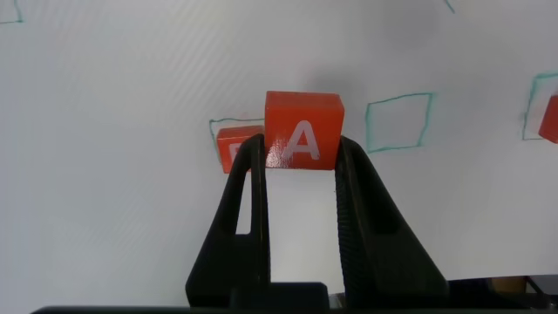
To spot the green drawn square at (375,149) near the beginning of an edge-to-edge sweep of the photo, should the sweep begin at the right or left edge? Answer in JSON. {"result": "right"}
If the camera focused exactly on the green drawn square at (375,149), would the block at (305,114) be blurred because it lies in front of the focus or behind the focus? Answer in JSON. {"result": "in front of the focus"}
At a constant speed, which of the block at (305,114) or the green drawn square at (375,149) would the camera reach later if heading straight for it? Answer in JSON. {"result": "the green drawn square"}
